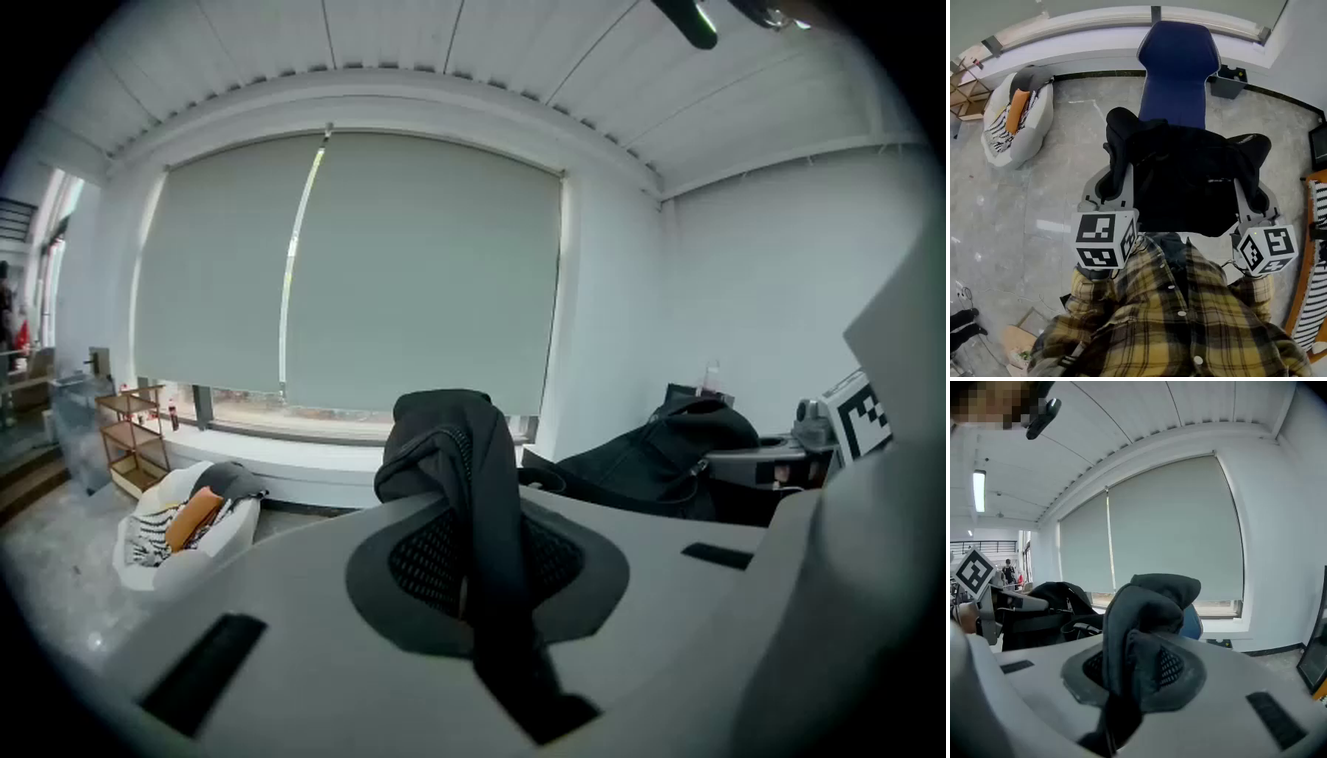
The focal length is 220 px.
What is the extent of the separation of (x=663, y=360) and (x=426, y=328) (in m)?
1.912

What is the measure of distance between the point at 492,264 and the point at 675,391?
142.7 cm

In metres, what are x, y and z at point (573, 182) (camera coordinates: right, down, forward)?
(0.721, -1.387, 1.204)

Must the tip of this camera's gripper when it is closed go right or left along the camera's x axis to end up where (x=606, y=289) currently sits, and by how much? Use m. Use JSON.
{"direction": "right", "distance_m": 0.886}

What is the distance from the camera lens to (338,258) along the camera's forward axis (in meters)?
1.034

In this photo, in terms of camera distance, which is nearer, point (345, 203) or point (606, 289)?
point (345, 203)

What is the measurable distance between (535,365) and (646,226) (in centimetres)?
153.5

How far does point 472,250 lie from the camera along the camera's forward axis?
4.020 ft

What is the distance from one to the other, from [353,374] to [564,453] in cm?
141.2

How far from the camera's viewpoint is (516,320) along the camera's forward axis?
1.375 meters

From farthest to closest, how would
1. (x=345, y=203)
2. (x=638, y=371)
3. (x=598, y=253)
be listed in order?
(x=638, y=371) → (x=598, y=253) → (x=345, y=203)

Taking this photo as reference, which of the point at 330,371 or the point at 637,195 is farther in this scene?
the point at 637,195

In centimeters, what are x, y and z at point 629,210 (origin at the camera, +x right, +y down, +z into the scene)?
(120.3, -128.7, 127.1)

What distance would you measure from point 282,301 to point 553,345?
5.545 ft

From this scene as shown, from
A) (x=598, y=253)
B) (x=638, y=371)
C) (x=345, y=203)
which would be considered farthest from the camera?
(x=638, y=371)

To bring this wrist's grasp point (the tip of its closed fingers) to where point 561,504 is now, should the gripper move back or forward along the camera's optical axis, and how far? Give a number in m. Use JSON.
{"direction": "back", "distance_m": 0.026}

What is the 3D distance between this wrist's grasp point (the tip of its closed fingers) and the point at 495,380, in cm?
130.4

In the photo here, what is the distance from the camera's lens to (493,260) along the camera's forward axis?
127.1cm

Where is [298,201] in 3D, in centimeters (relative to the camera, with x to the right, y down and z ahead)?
(-101.7, -102.2, 89.1)

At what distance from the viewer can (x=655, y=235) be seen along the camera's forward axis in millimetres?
1376

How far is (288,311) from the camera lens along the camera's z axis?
3.305 feet

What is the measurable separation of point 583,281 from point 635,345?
66.3 cm

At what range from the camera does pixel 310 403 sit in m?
1.125

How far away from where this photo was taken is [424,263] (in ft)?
3.833

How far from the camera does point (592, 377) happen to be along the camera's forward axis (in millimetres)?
1367

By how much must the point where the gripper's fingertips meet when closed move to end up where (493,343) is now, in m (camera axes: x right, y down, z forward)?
(0.125, -0.270, 1.252)
